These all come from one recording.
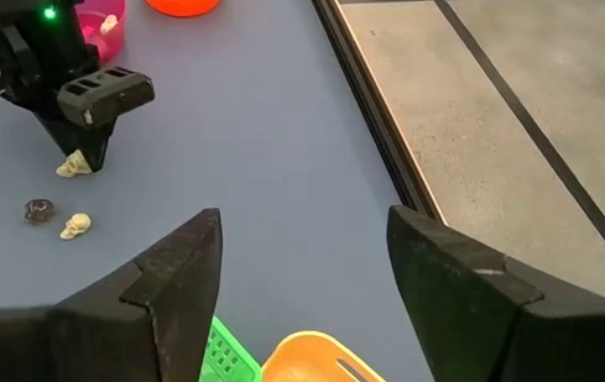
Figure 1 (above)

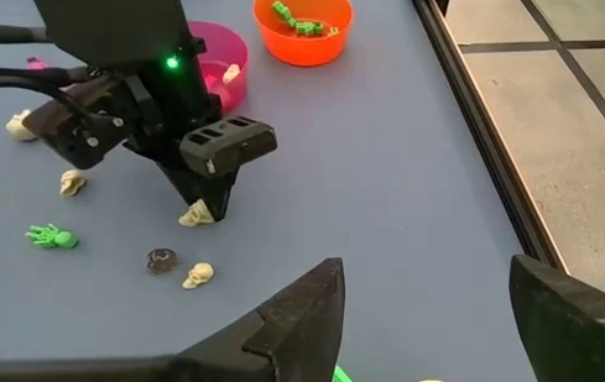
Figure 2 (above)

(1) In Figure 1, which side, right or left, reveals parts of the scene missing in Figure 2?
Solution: Right.
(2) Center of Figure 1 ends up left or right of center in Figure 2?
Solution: Right.
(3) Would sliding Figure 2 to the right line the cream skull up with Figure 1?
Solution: No.
